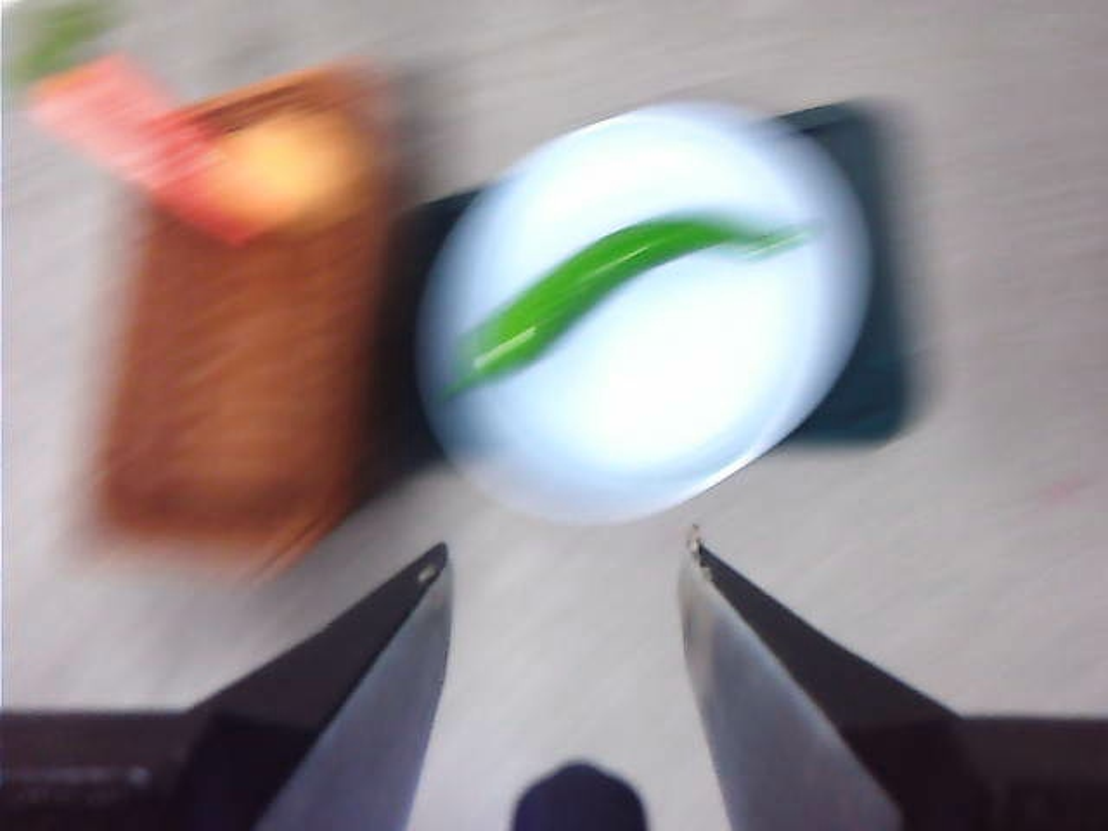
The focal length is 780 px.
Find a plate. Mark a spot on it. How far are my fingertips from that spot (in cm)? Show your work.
Where the fingertips would meet: at (567, 563), depth: about 13.4 cm
Plate: at (764, 418), depth: about 34.1 cm
Forward = object depth - fingertip depth = 34.1 - 13.4 = 20.7 cm
Right of the fingertips: about 8.6 cm
Down from the fingertips: about -2.4 cm
Total distance = sqrt(forward^2 + right^2 + down^2) = sqrt(20.7^2 + 8.6^2 + (-2.4)^2) = 22.5 cm
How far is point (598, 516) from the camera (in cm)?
37.7
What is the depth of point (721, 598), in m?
0.108
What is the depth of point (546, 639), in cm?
37.4
